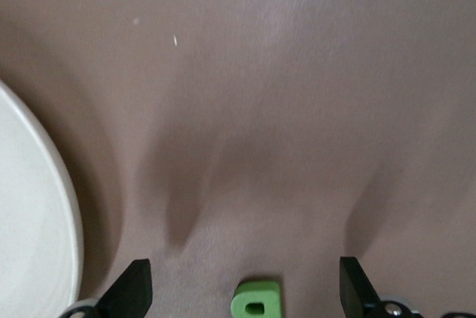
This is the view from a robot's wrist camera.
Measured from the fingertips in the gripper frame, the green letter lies 6 mm to the right, 22 mm down and 0 mm back.
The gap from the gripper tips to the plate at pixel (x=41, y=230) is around 107 mm.
